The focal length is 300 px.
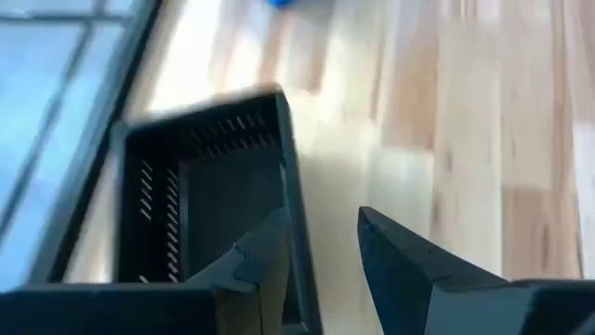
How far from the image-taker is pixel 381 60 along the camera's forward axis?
0.24 metres

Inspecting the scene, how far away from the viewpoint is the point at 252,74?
0.26 meters

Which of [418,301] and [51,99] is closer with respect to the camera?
[418,301]

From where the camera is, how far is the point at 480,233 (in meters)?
0.19

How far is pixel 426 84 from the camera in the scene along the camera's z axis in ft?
0.76

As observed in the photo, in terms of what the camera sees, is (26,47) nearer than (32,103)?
No

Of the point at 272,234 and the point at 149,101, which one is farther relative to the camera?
the point at 149,101

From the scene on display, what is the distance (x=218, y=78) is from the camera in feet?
0.89

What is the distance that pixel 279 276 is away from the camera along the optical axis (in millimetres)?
79

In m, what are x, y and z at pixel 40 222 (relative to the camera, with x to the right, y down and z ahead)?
(-1.125, 0.228, 1.292)

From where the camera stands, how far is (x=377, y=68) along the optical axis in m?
0.24

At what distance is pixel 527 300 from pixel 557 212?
20.1 centimetres

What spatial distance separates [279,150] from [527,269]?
178mm

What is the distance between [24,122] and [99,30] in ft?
1.95

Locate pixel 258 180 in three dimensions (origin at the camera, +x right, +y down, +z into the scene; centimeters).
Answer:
(-3.1, 0.7, 22.7)

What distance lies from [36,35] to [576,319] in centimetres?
232.0

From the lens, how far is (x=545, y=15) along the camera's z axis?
8.94 inches

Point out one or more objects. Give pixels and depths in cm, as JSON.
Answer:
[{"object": "black basket", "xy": [204, 186], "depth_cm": 23.3}]
